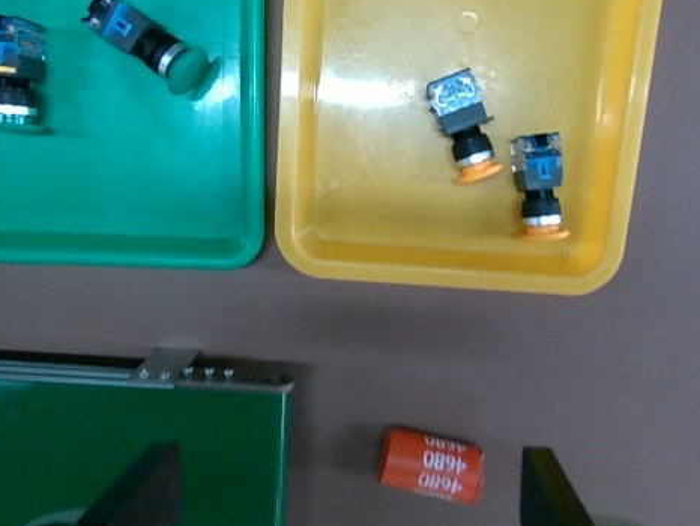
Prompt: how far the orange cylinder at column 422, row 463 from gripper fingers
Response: ~12.5 inches.

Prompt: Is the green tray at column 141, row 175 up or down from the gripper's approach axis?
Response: Up.

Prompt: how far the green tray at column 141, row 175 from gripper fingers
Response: ~14.1 inches.

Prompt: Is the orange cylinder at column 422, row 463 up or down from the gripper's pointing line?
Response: Down.

